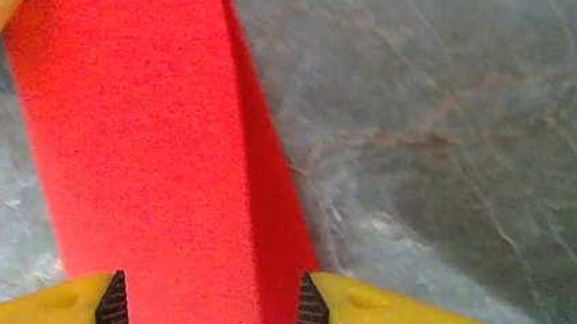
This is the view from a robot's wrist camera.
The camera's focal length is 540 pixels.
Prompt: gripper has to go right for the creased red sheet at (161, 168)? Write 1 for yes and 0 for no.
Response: 0

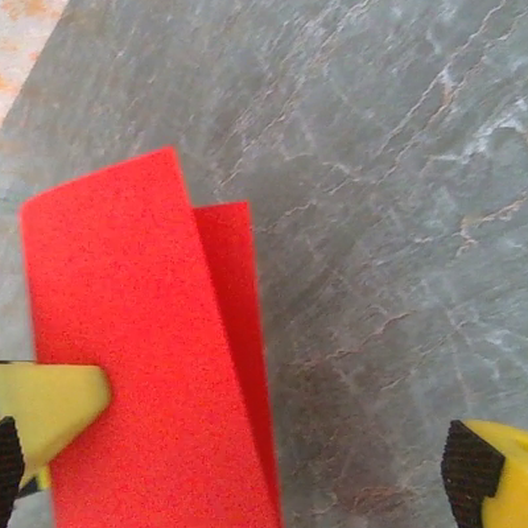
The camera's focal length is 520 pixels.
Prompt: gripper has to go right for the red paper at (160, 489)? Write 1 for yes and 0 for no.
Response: 0

